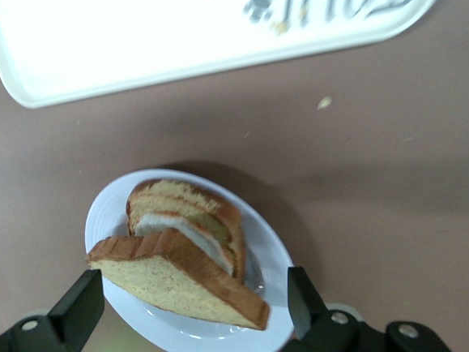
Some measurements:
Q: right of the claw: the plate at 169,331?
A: No
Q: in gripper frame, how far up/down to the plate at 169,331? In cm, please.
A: It's 13.8cm down.
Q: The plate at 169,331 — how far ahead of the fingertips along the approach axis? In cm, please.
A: 14.6cm in the pointing direction.
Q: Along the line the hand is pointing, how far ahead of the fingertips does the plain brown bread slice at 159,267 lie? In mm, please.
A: Approx. 35mm.
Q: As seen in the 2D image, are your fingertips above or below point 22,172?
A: In the 2D image, the fingertips are below point 22,172.
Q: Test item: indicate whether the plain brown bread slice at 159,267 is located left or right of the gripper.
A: Looks like left.
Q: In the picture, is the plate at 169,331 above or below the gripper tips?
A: The plate at 169,331 appears below the gripper tips in the picture.
